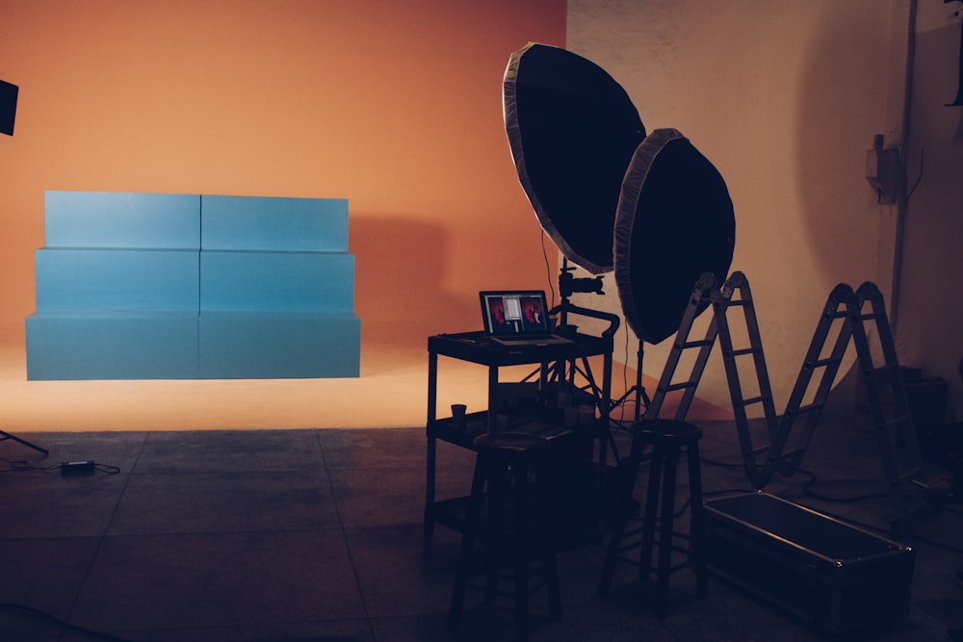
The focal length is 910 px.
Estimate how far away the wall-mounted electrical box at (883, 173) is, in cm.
473.4
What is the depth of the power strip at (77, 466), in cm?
354.9
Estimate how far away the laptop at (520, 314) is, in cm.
296.5
